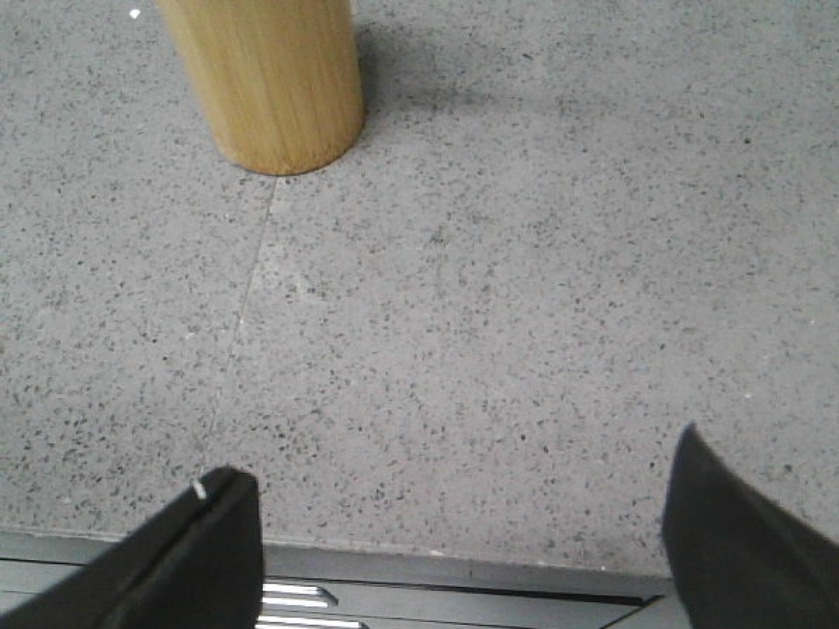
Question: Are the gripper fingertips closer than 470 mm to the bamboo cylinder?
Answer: yes

